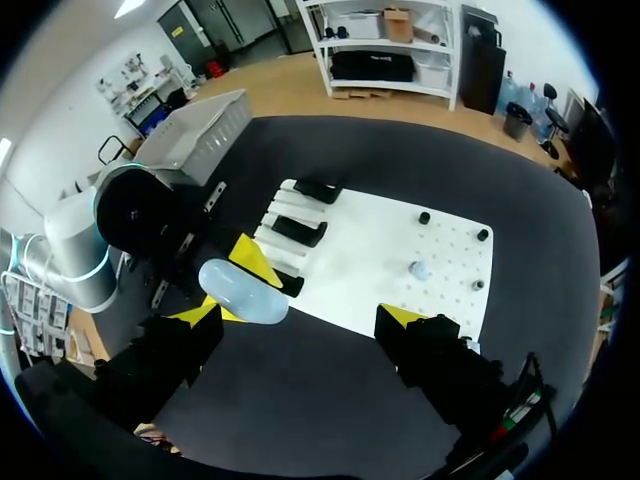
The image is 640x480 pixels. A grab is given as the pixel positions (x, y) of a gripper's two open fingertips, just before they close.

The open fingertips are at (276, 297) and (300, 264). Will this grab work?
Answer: No

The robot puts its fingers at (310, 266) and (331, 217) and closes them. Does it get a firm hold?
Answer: Yes

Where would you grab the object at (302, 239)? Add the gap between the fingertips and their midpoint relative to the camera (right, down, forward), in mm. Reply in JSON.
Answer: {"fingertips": [[294, 252], [309, 220]], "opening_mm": 43, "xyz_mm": [-6, 3, 248]}

